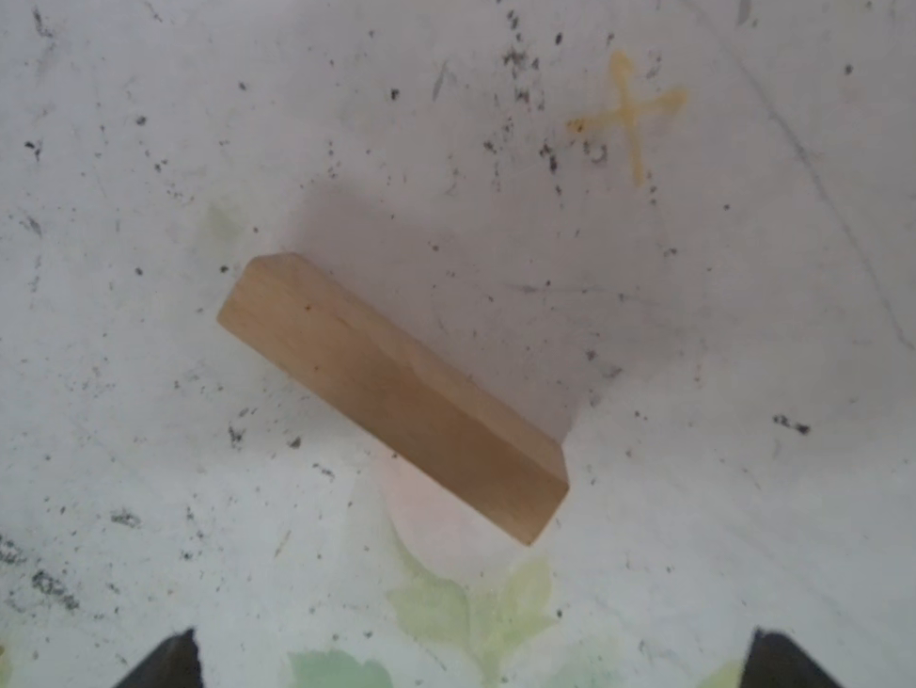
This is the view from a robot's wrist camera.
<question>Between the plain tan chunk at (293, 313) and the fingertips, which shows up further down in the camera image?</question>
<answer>the fingertips</answer>
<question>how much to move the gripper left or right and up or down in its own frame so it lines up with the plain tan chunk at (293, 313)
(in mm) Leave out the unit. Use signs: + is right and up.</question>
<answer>(-33, 31)</answer>
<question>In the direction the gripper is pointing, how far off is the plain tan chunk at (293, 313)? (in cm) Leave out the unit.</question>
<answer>4.8</answer>
